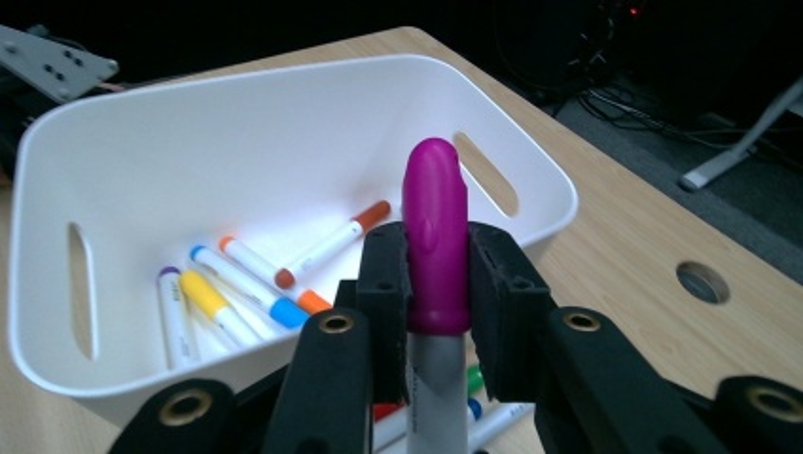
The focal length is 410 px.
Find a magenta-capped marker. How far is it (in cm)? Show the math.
Position in the image: (432, 192)
Edges: (408, 237), (467, 236)
Size in the image = sqrt((467 - 408)^2 + (237 - 236)^2) = 59 px
Actual size: about 1.4 cm
Distance = focal length * actual size / size in the image = 410 * 1.4 / 59 = 9.7 cm
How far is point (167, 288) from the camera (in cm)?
29.7
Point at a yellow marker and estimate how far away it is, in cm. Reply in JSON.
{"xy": [199, 290], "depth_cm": 29.6}
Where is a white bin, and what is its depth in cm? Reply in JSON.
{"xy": [254, 156], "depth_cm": 29.9}
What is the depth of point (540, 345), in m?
0.07
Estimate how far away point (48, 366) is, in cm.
14.8
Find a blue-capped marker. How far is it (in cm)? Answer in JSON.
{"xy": [283, 309], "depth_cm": 28.9}
